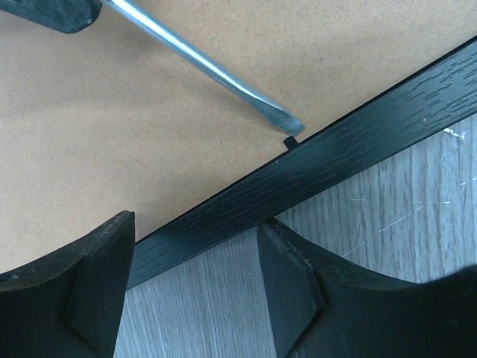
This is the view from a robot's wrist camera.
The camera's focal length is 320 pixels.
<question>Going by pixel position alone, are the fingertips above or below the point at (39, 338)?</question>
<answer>above</answer>
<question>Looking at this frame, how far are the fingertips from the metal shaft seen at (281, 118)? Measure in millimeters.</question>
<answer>60 mm</answer>
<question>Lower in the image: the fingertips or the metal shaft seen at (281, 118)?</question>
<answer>the fingertips</answer>
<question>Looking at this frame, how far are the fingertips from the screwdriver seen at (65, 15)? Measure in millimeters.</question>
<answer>95 mm</answer>
